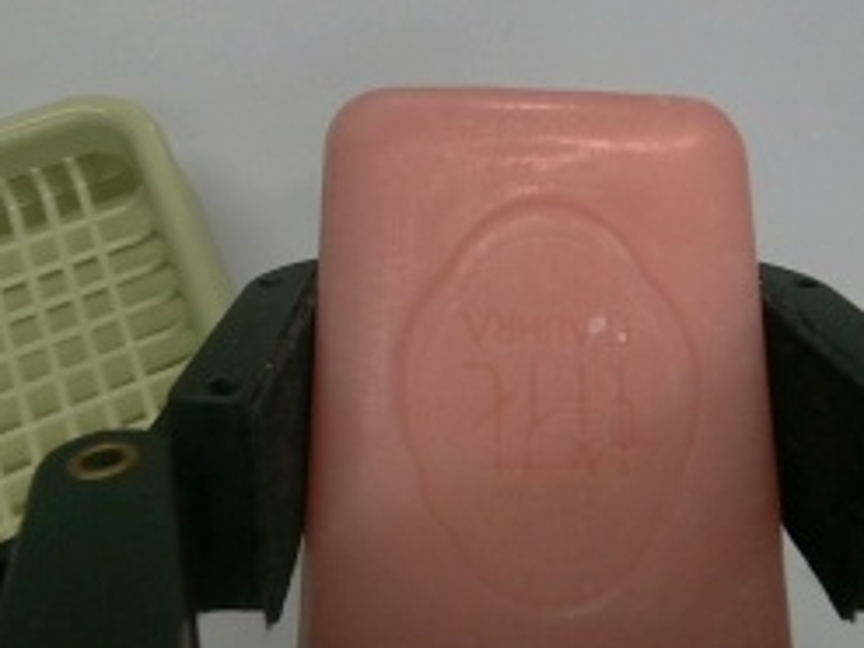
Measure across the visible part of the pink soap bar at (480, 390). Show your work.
True size ≈ 4.5 cm
Edge pixels: (316, 390), (764, 390)
Size in the image = 764 - 316 = 448 px
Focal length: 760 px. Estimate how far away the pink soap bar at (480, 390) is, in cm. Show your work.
Distance = focal length * true size / size in the image = 760 * 4.5 / 448 = 7.6 cm
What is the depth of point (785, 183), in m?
0.234
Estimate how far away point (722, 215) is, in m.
0.078
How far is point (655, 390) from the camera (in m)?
0.073
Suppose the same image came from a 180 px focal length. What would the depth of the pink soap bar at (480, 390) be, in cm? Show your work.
Distance = focal length * true size / size in the image = 180 * 4.5 / 448 = 1.8 cm
